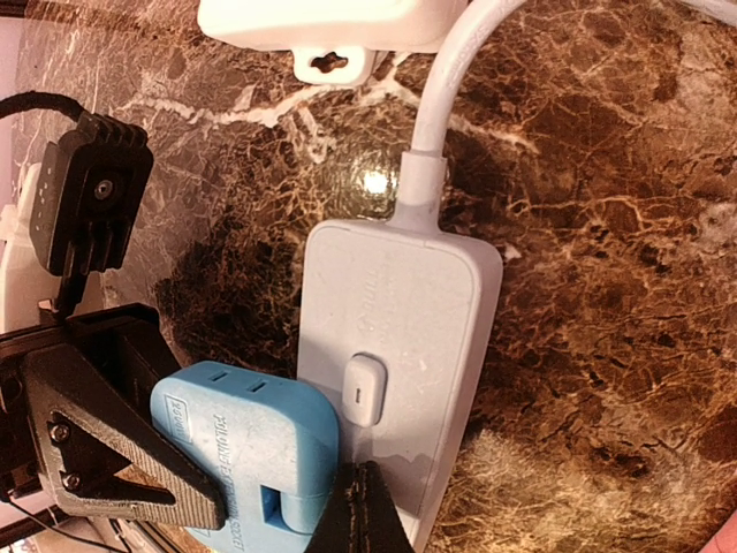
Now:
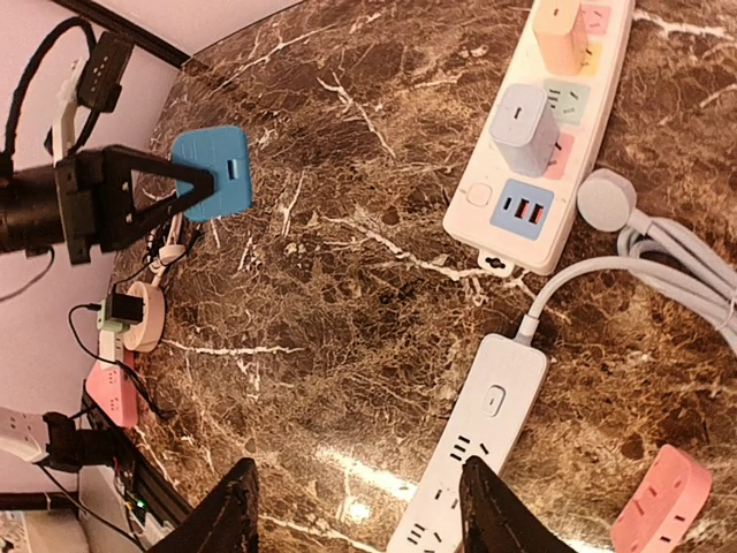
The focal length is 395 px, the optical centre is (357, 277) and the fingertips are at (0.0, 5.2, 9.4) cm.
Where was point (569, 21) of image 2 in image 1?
out of view
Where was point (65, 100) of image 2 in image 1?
out of view
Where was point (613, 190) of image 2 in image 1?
out of view
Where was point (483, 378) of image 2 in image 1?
[328, 335]
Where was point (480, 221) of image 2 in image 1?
out of view
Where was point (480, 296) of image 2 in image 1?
[320, 141]
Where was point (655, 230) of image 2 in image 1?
out of view
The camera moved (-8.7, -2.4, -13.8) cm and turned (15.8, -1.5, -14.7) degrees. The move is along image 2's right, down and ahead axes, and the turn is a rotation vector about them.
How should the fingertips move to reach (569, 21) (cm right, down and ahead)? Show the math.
Same point in image 1: out of view, so can't triangulate
Depth ≈ 18.5 cm
Right of the camera ≈ 13.1 cm
Down from the camera ≈ -15.9 cm
Offset = (right, down, depth) − fingertips = (13.1, -15.9, 18.5) − (0.0, 5.2, 9.4) = (13.1, -21.1, 9.1) cm
Would the fingertips close on that exact spot? no
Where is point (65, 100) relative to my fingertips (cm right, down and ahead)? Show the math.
Same point in image 1: out of view, so can't triangulate
Depth ≈ 17.8 cm
Right of the camera ≈ -17.9 cm
Down from the camera ≈ -10.8 cm
Offset = (right, down, depth) − fingertips = (-17.9, -10.8, 17.8) − (0.0, 5.2, 9.4) = (-17.9, -16.0, 8.4) cm
Would the fingertips close on that exact spot? no
